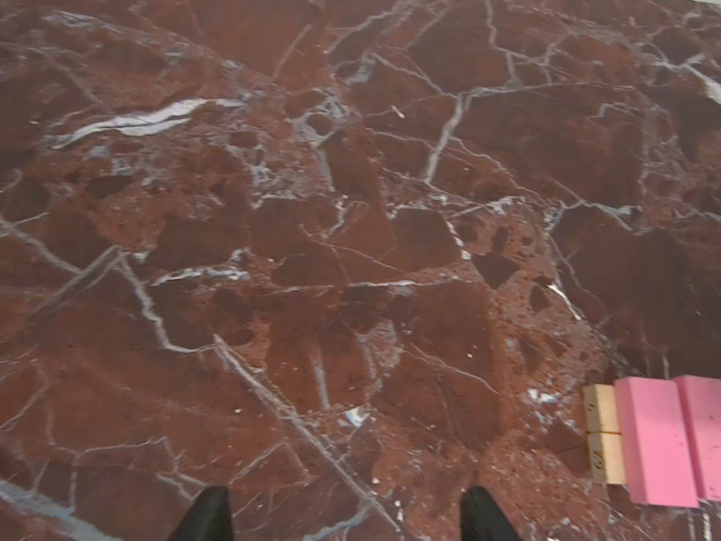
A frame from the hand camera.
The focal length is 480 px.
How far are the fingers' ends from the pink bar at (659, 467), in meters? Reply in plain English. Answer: Measured from the fingertips, the pink bar at (659, 467) is 0.234 m away.
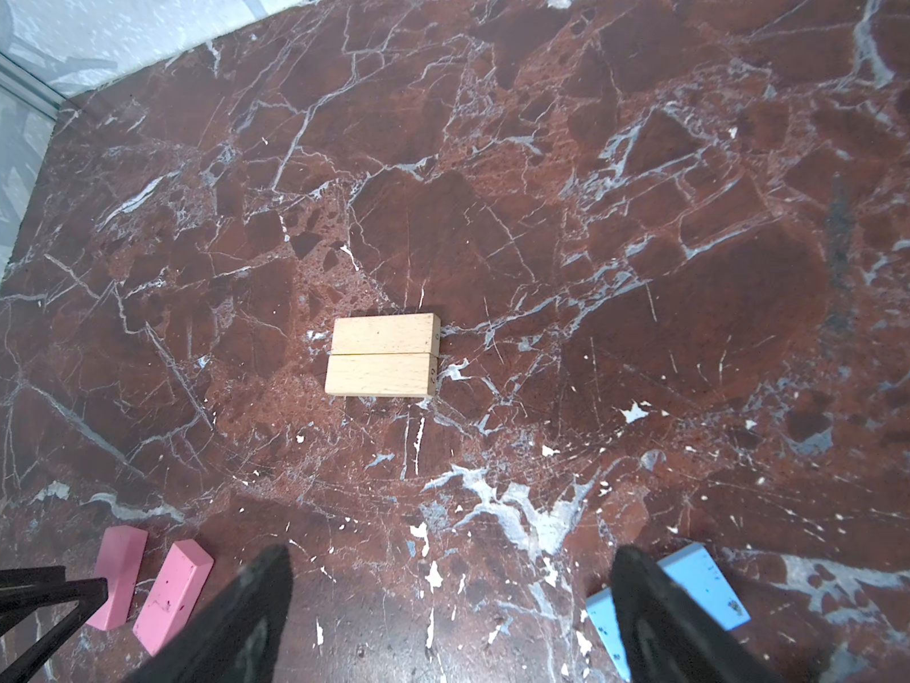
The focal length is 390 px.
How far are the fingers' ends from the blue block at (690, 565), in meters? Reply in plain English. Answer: Measured from the fingertips, the blue block at (690, 565) is 0.142 m away.
